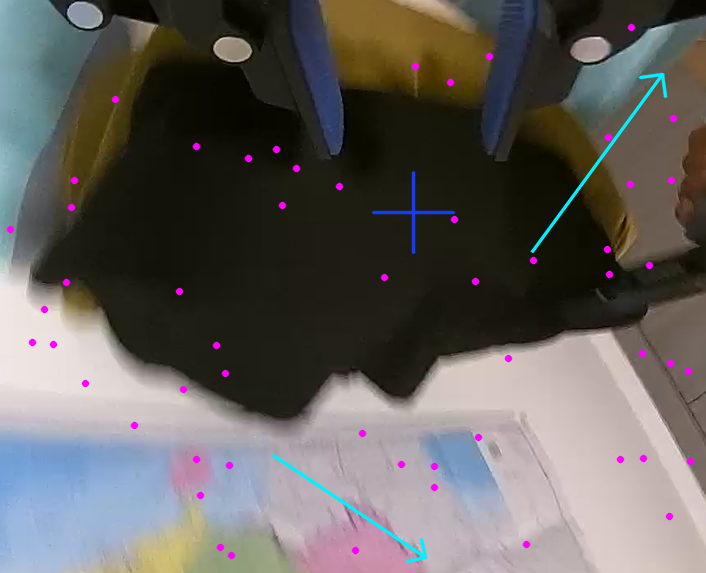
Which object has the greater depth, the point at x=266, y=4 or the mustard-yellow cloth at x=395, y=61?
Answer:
the mustard-yellow cloth at x=395, y=61
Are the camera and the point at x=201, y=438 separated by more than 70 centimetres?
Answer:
no
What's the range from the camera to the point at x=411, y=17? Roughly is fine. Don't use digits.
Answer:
twenty-one centimetres
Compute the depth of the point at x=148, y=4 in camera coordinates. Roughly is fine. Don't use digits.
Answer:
seven centimetres
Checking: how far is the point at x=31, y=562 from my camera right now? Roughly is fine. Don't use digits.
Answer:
nineteen centimetres
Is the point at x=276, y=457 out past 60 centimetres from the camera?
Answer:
no
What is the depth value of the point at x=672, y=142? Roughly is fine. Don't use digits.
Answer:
one hundred twenty-three centimetres
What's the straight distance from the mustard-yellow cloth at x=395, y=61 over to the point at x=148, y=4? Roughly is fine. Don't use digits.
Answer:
fifteen centimetres
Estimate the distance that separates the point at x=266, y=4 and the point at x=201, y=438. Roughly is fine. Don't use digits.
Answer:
thirty centimetres
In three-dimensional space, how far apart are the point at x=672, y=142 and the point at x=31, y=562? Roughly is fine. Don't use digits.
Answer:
one hundred sixty-two centimetres
